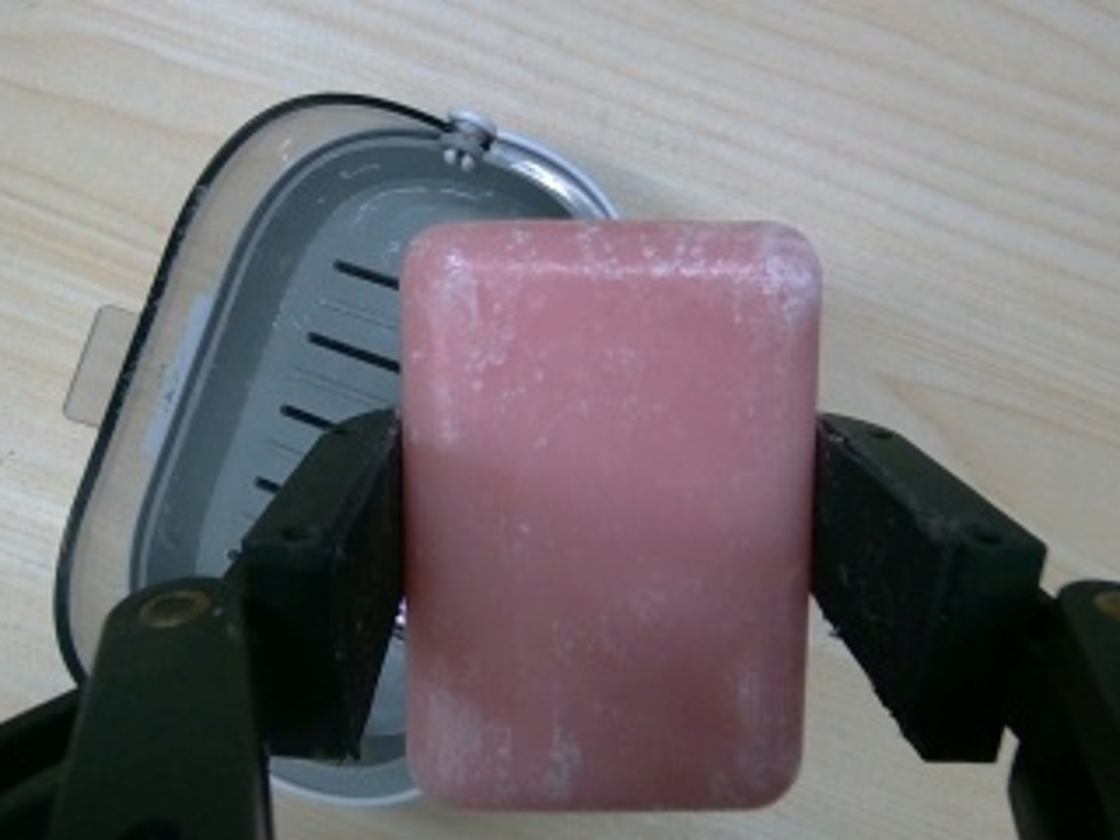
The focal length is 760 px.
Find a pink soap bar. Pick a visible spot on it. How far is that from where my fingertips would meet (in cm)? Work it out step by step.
Where the fingertips would meet: at (597, 463), depth: about 11.2 cm
Pink soap bar: at (607, 407), depth: about 7.9 cm
Ahead = object depth - fingertip depth = 7.9 - 11.2 = -3.3 cm
Right of the fingertips: about -0.2 cm
Down from the fingertips: about -0.8 cm
Distance = sqrt(ahead^2 + right^2 + down^2) = sqrt((-3.3)^2 + (-0.2)^2 + (-0.8)^2) = 3.4 cm
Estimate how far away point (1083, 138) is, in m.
0.193
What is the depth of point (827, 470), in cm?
8.7
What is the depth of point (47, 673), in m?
0.188
